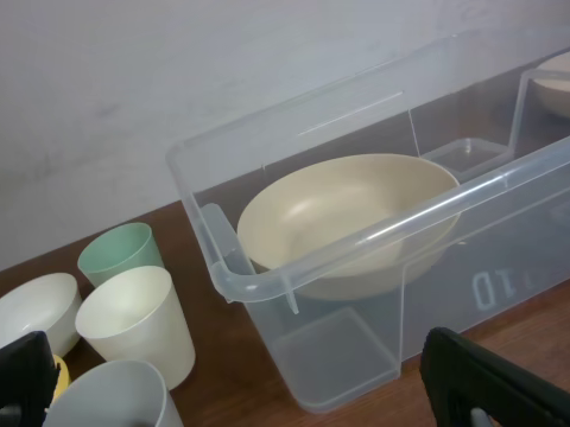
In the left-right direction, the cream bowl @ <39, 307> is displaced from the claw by 23.3 centimetres to the left.
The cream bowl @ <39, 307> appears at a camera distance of 44.1 centimetres.
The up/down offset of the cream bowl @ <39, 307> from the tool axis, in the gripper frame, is 21.8 centimetres down.
